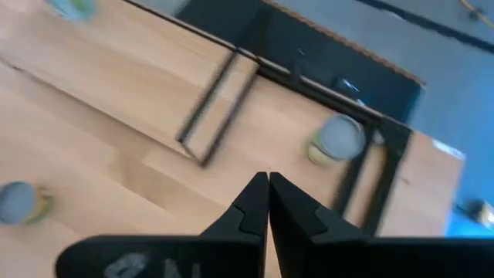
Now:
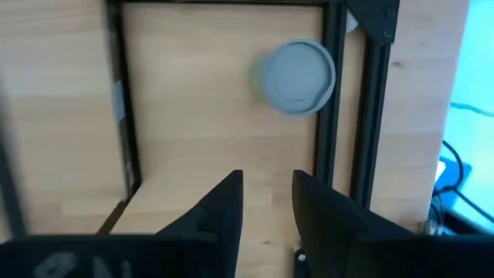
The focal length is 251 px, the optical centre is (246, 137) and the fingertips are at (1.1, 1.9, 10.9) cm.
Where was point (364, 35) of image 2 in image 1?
[386, 149]
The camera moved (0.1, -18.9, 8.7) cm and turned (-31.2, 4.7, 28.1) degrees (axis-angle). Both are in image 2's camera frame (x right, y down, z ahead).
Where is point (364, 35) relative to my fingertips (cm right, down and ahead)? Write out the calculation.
In image 1: (386, 149)
Lens distortion: small
Without the rotation = (386, 149) rotated by (31.2, -4.7, -28.1) degrees = (337, -71)
Parallax in y = -71 - 35 = -106 px
Pixels from centre = -71 - 137 = -208 px
Depth = (focal length * move down - pixels from centre * move ahead) / parallax = (251 * (-18.9) - (-208) * 8.7) / (-106) = (-4743.9 - (-1809.6)) / (-106) = -2934.3 / (-106) = 27.7 cm
Right of the camera ~ 13.2 cm
Down from the camera ~ -11.3 cm
Offset = (right, down, depth) - fingertips = (13.2, -11.3, 27.7) - (1.1, 1.9, 10.9) = (12.1, -13.2, 16.8) cm
Between the fingers? no
